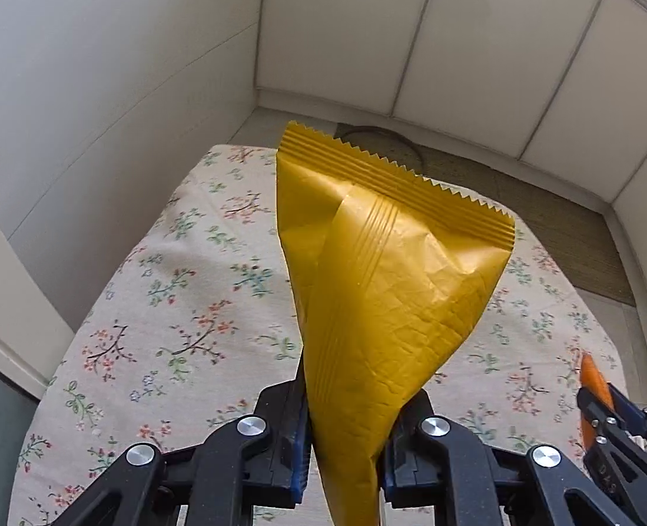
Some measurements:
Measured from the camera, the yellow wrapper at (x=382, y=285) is 77 millimeters away.
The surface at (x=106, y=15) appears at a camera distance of 315 millimeters.
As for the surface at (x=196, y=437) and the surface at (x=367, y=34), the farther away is the surface at (x=367, y=34).
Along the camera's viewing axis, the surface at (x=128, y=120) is 460 millimeters out.
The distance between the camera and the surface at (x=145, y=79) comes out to 462 millimeters.
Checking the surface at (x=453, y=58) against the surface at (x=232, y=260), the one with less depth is the surface at (x=232, y=260).
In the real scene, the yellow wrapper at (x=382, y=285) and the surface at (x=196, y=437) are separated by 244 millimeters, point to point.
